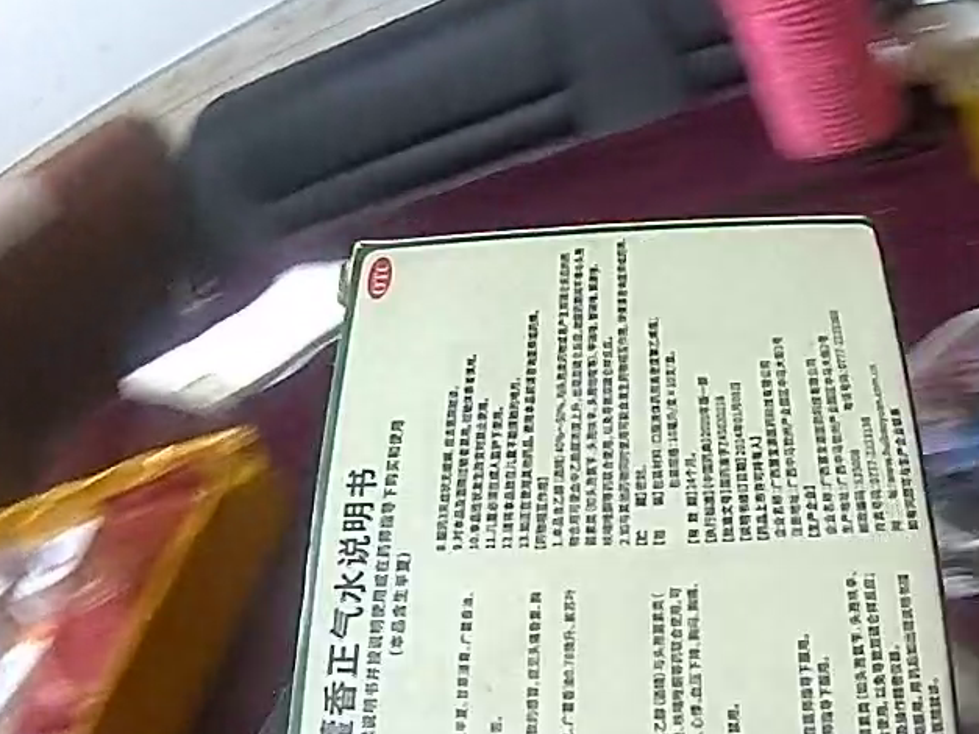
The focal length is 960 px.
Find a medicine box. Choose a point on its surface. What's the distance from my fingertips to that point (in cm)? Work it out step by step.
Where the fingertips would meet: pixel (616, 710), depth ≈ 12.9 cm
Medicine box: pixel (633, 619), depth ≈ 9.8 cm
Ahead = object depth - fingertip depth = 9.8 - 12.9 = -3.1 cm
Right of the fingertips ≈ 0.1 cm
Down from the fingertips ≈ -1.9 cm
Distance = √(ahead² + right² + down²) = √((-3.1)² + 0.1² + (-1.9)²) = 3.6 cm
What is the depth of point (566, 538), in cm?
10.4
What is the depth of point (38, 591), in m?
0.432
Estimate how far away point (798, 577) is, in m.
0.099
